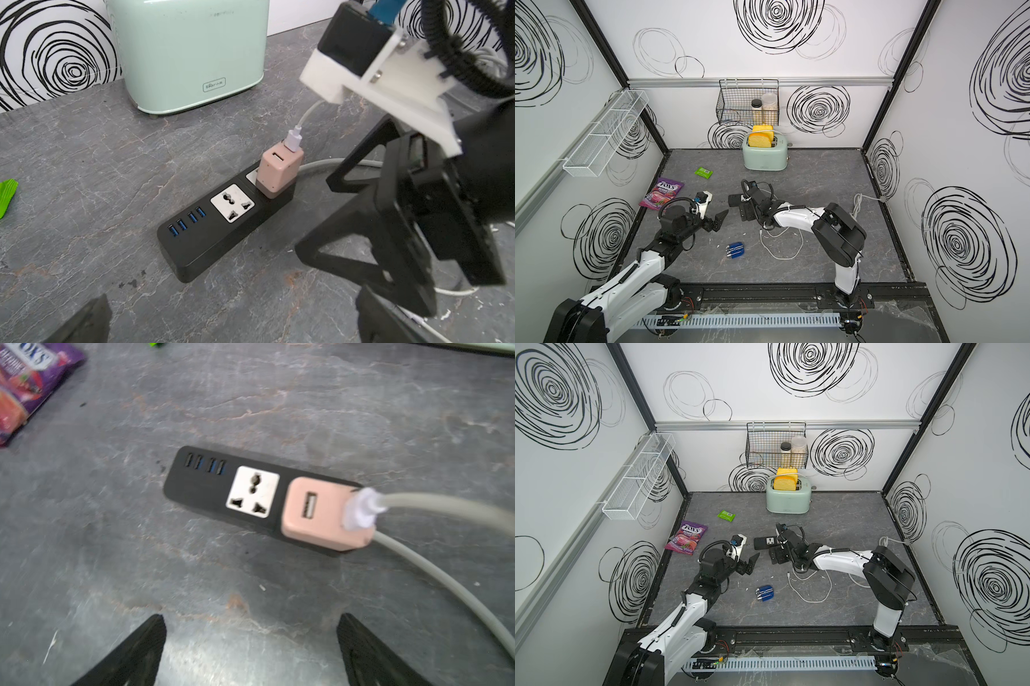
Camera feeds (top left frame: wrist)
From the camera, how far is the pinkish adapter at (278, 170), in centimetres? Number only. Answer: 24.7
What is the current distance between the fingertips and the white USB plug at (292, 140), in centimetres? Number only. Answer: 18.1
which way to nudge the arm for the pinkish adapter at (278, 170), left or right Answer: right
